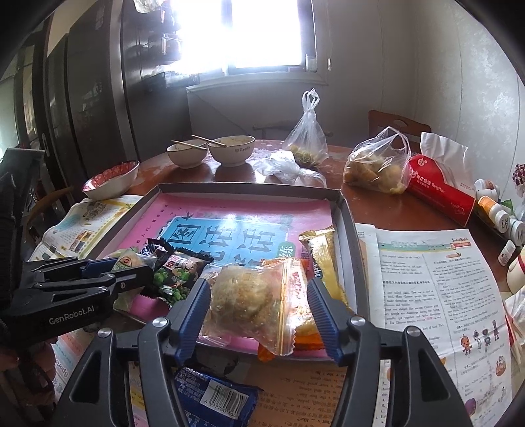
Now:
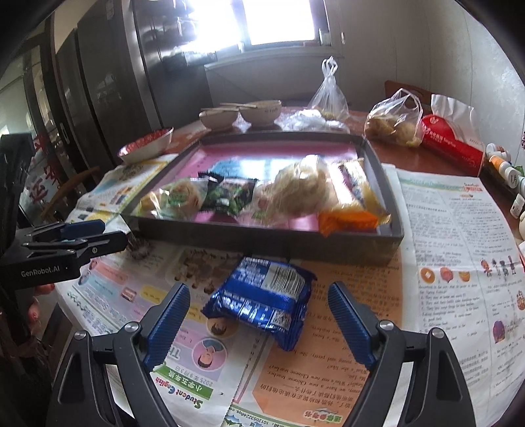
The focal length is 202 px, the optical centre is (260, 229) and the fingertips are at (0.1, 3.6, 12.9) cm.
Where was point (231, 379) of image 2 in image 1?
out of view
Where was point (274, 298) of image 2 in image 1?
[214, 415]
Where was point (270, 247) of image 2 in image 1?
[215, 350]
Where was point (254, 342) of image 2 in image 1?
out of view
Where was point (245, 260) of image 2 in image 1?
[184, 370]
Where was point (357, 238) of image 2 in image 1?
[306, 361]
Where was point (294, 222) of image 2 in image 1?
[235, 340]
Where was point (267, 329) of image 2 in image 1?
out of view
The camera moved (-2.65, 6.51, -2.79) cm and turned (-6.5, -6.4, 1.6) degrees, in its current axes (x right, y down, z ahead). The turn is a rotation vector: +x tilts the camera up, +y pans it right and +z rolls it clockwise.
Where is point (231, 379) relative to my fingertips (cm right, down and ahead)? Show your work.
Same point in image 1: out of view, so can't triangulate
Depth by eye ≈ 11.1 cm
Right of the camera ≈ -2.0 cm
Down from the camera ≈ 10.4 cm
Offset = (right, down, depth) - fingertips = (-2.0, 10.4, 11.1) - (0.1, 3.6, 12.9) = (-2.1, 6.8, -1.8) cm
Between the fingers? no
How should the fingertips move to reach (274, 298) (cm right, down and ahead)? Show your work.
Same point in image 1: (214, 415)
Lens distortion: too large to triangulate
Depth by eye ≈ 13.1 cm
Right of the camera ≈ 1.0 cm
Down from the camera ≈ 4.6 cm
Offset = (right, down, depth) - fingertips = (1.0, 4.6, 13.1) - (0.1, 3.6, 12.9) = (0.9, 1.0, 0.2) cm
Between the fingers? yes
